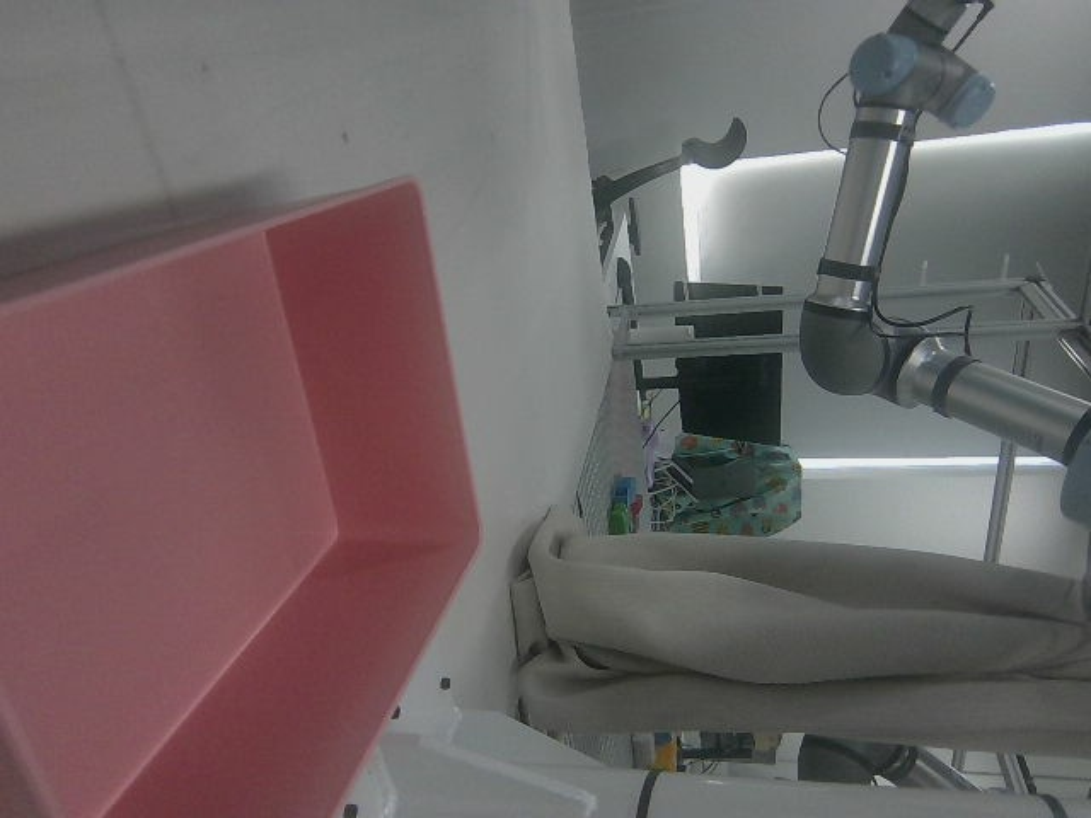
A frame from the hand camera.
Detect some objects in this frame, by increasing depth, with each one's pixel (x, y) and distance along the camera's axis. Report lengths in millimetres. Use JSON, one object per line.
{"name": "pink plastic box", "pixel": [237, 505], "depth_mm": 436}
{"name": "beige cloth", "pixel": [650, 631], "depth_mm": 875}

